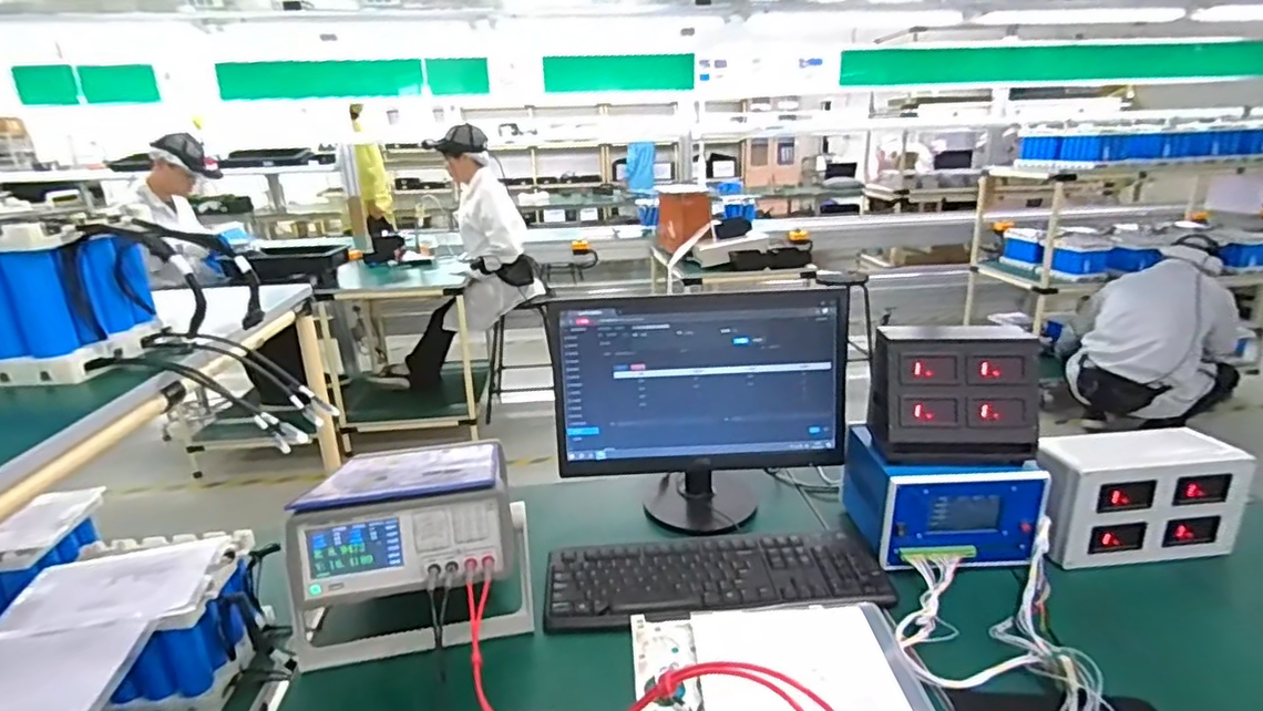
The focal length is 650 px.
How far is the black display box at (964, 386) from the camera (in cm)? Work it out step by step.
Opposite edges: (869, 394), (1040, 394)
Real size: about 23.2 cm
Apparent size = 1040 - 869 = 171 px
Distance = focal length * real size / apparent size = 650 * 23.2 / 171 = 88.2 cm
